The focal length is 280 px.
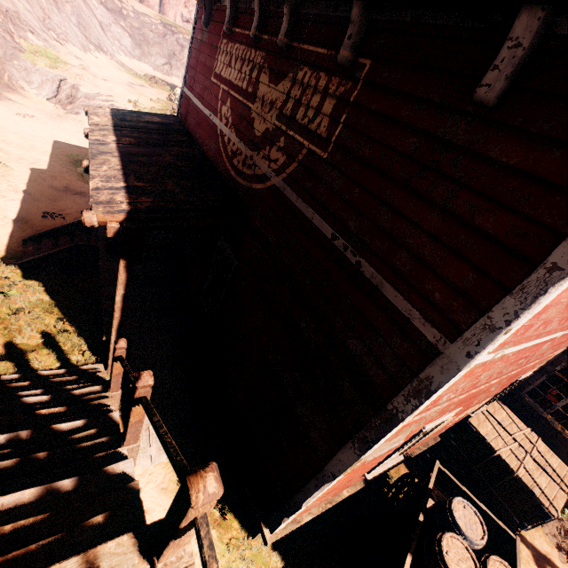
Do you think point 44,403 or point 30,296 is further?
point 30,296

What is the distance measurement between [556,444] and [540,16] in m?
10.6

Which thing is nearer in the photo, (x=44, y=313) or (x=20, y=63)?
(x=44, y=313)

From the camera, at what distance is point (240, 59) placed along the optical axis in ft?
17.7

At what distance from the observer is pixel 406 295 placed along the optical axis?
253cm

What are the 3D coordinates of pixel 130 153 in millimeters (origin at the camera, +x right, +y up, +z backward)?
(-3169, 2710, -5879)

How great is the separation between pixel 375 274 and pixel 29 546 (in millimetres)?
3255

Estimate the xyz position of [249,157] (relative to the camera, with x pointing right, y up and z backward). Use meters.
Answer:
(-0.59, 2.20, -4.93)

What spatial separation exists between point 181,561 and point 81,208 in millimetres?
11648

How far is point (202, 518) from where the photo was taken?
1.39 meters

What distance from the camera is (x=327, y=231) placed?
3336 millimetres

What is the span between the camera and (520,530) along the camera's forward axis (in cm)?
599

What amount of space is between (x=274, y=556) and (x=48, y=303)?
282 inches

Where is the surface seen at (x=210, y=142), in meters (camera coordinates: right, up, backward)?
(-1.68, 3.24, -6.50)

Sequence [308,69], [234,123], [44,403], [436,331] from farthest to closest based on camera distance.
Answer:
[234,123], [44,403], [308,69], [436,331]

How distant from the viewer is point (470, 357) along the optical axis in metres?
2.09

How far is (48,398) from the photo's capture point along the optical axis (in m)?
4.29

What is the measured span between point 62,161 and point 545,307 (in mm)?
16399

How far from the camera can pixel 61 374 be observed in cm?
556

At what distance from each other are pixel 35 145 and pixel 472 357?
57.1ft

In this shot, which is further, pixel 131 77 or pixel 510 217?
pixel 131 77

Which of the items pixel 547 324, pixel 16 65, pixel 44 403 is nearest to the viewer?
pixel 547 324

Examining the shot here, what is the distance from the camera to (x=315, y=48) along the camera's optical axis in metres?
3.62
